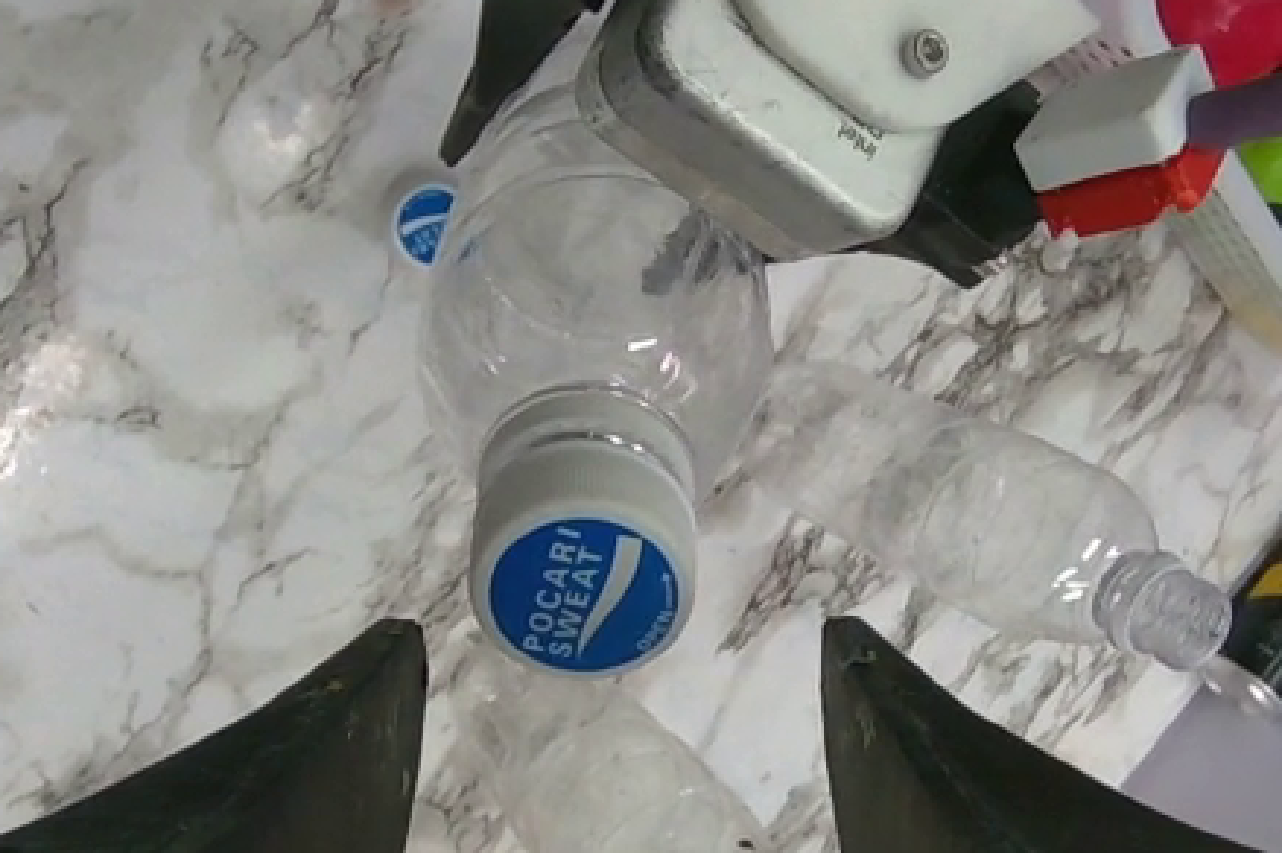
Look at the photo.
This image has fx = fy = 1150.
To place the cap located at x=582, y=559 at the bottle located at x=1003, y=524, the robot would have to move it horizontally to the right in the image.
Pushing the cap located at x=582, y=559 to the bottle located at x=1003, y=524 moves it, in depth from the camera, farther
